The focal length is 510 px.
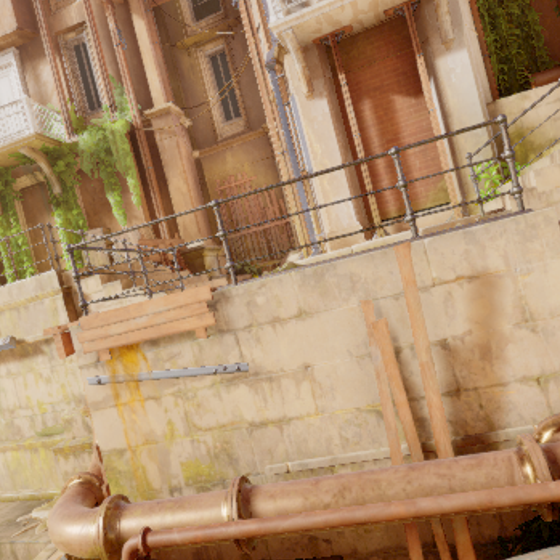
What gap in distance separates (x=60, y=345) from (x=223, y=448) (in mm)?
2525

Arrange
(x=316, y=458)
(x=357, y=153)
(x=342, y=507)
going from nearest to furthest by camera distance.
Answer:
(x=342, y=507) → (x=316, y=458) → (x=357, y=153)

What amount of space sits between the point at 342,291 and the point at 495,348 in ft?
5.21

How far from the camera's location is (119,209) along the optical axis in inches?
621

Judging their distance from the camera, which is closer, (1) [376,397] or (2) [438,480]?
(2) [438,480]

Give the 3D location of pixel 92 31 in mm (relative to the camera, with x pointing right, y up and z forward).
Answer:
(-5953, 7801, 15897)

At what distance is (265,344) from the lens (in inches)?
222

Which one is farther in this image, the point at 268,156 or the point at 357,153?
the point at 268,156

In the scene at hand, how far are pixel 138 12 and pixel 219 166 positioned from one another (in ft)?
17.0

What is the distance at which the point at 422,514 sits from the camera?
14.7 feet

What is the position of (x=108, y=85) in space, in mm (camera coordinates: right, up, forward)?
(-5417, 6051, 15804)

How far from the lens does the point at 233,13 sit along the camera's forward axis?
55.5 ft

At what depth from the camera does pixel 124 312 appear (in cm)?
584

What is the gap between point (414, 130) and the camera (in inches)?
428

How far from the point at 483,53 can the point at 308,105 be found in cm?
366

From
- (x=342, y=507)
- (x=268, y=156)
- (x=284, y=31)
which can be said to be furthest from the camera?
(x=268, y=156)

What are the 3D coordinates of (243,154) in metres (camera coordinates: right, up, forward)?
(-1.28, 4.08, 16.90)

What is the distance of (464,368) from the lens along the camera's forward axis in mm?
5319

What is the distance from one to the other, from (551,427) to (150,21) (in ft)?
51.6

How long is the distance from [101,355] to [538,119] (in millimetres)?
9052

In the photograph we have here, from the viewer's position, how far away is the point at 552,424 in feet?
16.9

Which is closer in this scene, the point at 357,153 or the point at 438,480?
the point at 438,480

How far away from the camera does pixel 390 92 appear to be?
35.8ft
